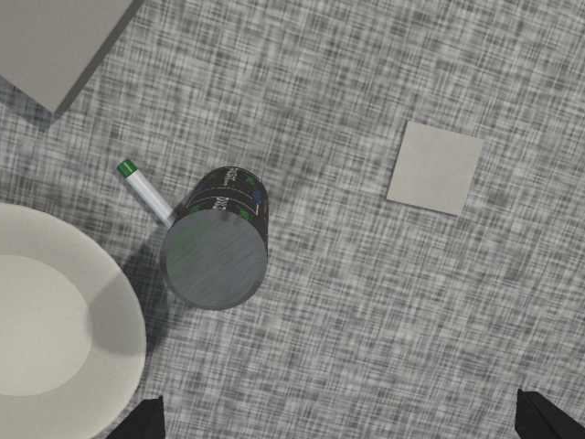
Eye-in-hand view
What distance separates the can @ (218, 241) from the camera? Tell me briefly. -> Maybe 27.9 centimetres.
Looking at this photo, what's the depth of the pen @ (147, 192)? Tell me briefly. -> About 39.7 centimetres.
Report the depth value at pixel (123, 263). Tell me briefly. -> Close to 42.0 centimetres.
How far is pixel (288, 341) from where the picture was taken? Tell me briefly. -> Depth: 44.1 centimetres.
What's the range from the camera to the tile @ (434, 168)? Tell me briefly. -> Maybe 40.7 centimetres.
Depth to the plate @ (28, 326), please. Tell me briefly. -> Estimated at 42.6 centimetres.
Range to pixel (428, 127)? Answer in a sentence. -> I'd say 39.9 centimetres.
